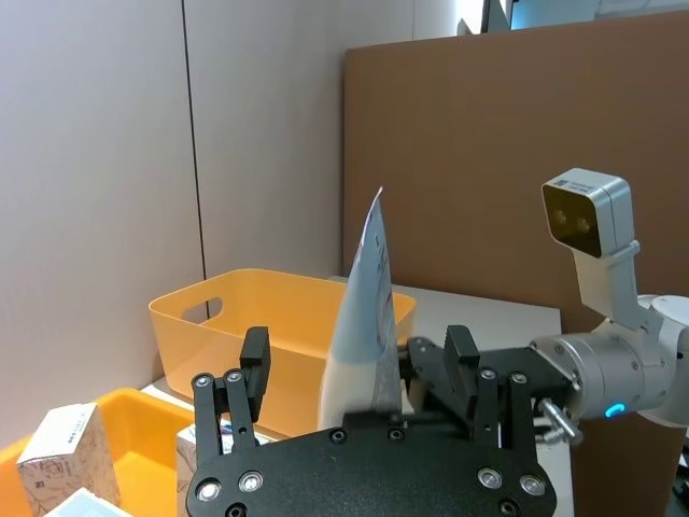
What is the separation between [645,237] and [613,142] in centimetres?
17.3

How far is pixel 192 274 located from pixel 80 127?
0.241 metres

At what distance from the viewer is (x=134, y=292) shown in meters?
0.521

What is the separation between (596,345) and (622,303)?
38 millimetres

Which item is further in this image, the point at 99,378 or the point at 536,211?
the point at 536,211

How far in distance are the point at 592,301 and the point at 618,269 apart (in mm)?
39

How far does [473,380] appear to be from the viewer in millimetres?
158

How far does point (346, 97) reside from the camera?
0.930 m

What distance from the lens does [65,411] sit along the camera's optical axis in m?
0.330

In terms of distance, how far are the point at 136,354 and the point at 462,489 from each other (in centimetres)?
51.6

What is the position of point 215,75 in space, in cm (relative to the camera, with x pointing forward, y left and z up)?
(59.8, 18.1, 26.2)

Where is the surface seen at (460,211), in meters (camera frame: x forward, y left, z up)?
(0.875, -0.241, 0.101)

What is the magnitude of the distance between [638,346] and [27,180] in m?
0.523

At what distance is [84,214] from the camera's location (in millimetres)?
451

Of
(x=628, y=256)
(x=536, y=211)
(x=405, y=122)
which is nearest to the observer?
(x=628, y=256)

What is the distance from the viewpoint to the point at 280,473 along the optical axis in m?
0.125

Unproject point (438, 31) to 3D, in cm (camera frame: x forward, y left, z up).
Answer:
(145.5, -32.9, 79.1)

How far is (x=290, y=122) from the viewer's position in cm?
78.0

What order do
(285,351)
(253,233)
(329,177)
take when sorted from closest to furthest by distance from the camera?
(285,351), (253,233), (329,177)

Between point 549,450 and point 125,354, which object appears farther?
point 125,354

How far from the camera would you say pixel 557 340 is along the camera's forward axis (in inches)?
11.20

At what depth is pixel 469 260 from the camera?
89.2cm

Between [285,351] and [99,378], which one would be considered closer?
[285,351]
